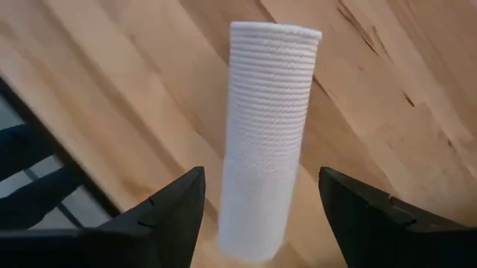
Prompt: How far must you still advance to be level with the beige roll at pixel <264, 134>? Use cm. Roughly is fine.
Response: Approximately 4 cm.

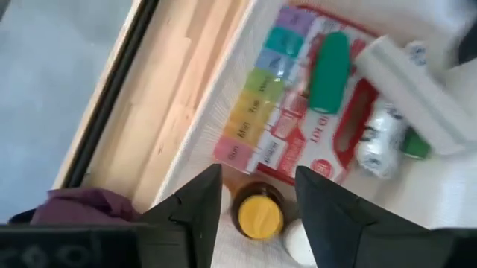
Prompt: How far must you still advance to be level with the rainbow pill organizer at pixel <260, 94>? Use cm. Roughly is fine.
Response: Approximately 21 cm.

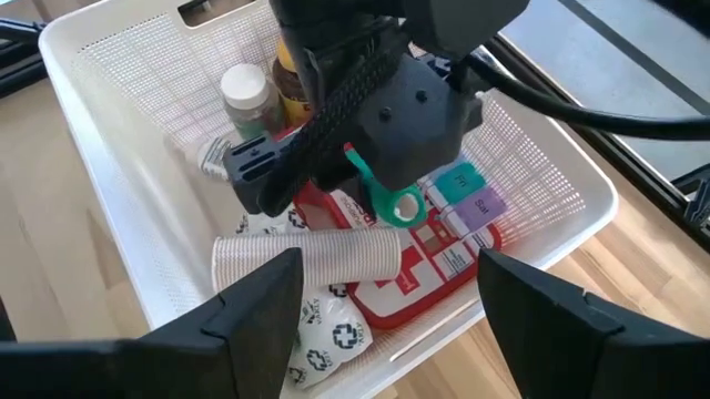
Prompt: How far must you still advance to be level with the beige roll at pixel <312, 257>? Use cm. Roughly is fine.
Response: Approximately 19 cm.

